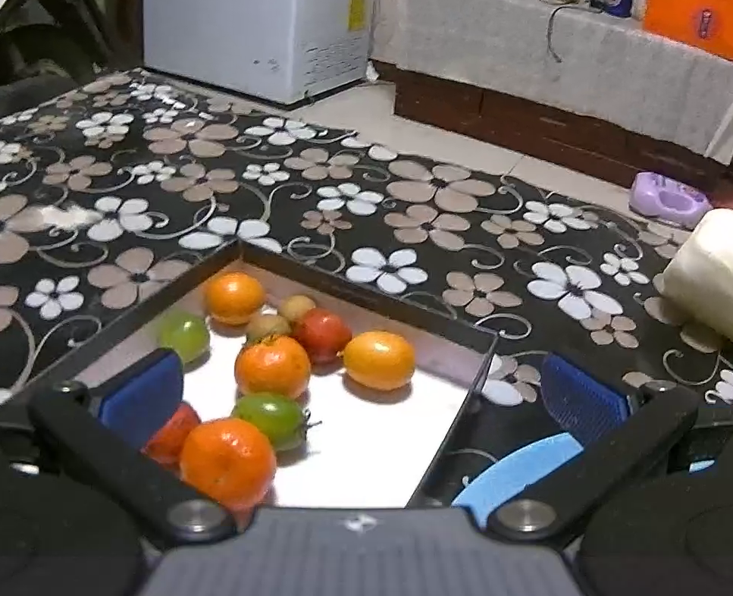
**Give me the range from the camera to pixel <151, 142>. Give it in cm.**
about 54.8cm

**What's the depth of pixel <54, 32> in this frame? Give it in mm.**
about 1165mm

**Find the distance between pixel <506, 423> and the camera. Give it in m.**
about 0.303m

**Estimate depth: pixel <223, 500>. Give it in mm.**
about 221mm

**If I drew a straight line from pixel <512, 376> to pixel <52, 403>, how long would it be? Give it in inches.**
about 11.3in

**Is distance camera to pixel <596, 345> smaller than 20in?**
yep

